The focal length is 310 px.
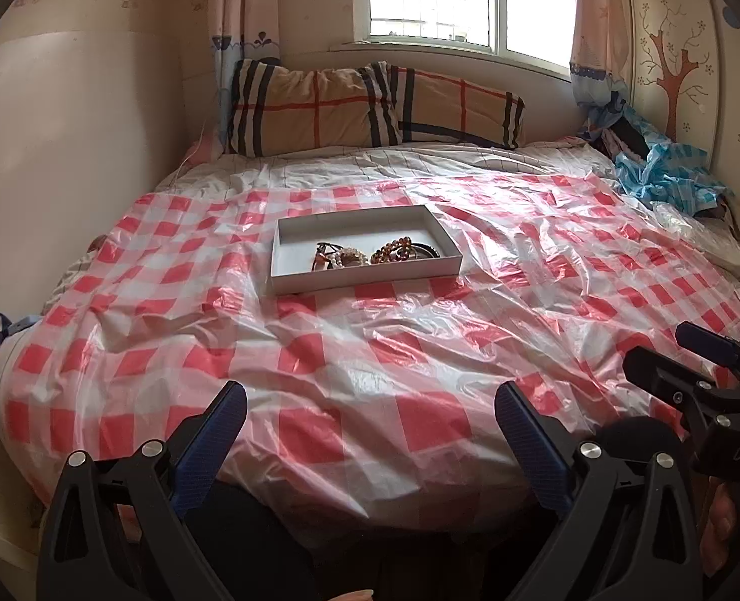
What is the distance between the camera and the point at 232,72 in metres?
0.82

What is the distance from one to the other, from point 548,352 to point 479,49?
152.4 centimetres

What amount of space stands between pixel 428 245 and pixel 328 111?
2.439 feet

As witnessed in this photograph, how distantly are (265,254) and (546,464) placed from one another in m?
0.51

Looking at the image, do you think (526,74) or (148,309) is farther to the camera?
(526,74)

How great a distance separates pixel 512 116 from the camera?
3.447 feet

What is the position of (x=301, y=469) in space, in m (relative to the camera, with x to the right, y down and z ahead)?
(-0.057, 0.142, 0.228)

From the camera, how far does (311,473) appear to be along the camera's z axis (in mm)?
227

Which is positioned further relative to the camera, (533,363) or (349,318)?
(349,318)

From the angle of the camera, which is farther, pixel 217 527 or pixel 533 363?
pixel 533 363

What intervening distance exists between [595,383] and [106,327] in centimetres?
62.8

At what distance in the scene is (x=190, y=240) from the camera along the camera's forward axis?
56.1 cm

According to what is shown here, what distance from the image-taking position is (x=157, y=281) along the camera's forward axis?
0.44 metres

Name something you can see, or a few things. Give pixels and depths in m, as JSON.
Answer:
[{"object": "plaid pillow", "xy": [321, 107], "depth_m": 0.936}, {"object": "bed", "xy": [422, 182], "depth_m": 0.782}, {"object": "red-and-white checked plastic sheet", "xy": [371, 363], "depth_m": 0.314}, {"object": "shallow white tray", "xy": [290, 256], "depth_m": 0.521}]

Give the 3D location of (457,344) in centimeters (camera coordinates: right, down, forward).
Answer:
(10.2, 5.1, 35.1)

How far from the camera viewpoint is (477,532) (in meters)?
0.26

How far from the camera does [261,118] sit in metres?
0.92

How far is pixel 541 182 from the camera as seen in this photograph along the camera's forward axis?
79.6cm
